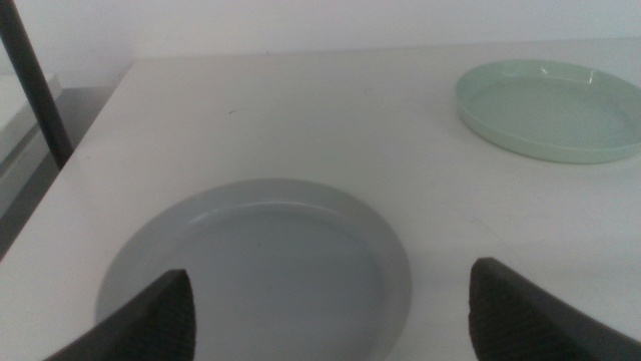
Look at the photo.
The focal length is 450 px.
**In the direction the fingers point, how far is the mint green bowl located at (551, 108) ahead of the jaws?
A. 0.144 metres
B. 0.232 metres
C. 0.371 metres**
C

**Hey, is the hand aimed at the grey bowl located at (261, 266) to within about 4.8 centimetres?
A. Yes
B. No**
B

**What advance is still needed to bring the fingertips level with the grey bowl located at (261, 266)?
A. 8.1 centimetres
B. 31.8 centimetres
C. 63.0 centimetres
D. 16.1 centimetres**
D

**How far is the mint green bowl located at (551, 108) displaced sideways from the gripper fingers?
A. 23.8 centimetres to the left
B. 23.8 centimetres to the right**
B

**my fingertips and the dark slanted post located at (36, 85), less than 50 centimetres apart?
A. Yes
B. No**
A

